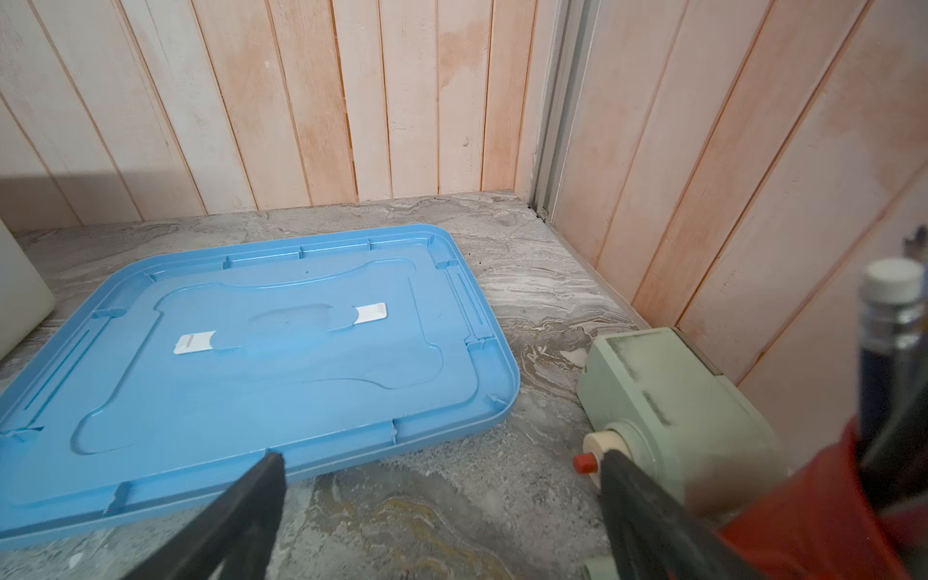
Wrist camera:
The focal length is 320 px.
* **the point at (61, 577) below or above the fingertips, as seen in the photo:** Below.
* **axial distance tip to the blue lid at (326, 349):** 0.146 m.
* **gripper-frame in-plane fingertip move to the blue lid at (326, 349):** Left 0.087 m / down 0.071 m.
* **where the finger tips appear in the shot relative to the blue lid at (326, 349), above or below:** Below.
